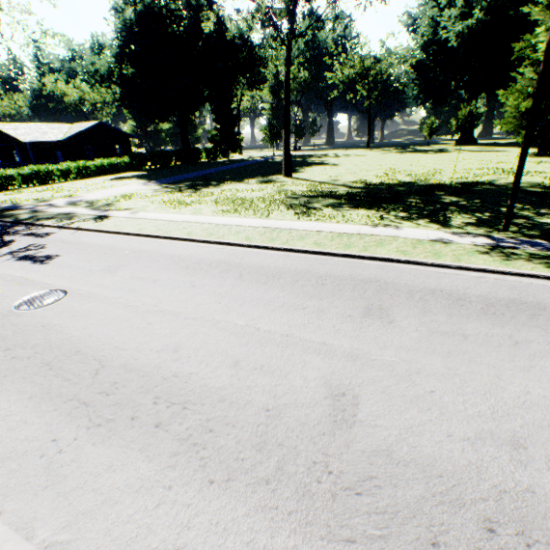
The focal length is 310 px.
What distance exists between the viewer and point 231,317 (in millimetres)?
6667

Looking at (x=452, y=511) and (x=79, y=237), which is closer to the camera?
(x=452, y=511)

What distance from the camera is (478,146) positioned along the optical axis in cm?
5312

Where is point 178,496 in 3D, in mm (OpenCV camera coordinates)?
(-1057, 2409, 3443)

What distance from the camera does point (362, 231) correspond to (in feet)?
37.8

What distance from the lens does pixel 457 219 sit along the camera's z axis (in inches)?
496

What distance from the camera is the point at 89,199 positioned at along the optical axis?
22.4 meters

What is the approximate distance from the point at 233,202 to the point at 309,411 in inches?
611

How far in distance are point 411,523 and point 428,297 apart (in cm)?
486

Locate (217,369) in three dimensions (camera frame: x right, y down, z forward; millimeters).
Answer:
(-962, 1570, 5233)

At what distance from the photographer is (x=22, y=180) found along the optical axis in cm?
3131

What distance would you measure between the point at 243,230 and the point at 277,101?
75.9 metres

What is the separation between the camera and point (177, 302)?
743 centimetres

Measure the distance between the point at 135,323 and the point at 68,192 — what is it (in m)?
26.0

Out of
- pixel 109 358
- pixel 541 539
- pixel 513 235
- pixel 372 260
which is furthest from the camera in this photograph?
pixel 513 235

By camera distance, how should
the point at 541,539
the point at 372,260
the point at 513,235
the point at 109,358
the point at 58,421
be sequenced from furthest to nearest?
the point at 513,235 > the point at 372,260 > the point at 109,358 > the point at 58,421 > the point at 541,539

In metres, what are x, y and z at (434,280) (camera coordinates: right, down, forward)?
(4.03, 0.12, 7.78)

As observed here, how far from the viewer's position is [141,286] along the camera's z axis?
837 centimetres

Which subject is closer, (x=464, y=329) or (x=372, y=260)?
(x=464, y=329)

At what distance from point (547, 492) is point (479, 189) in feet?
62.0

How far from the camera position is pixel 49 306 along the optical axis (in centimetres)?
759

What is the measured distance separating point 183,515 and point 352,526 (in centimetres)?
171

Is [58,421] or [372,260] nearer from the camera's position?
[58,421]
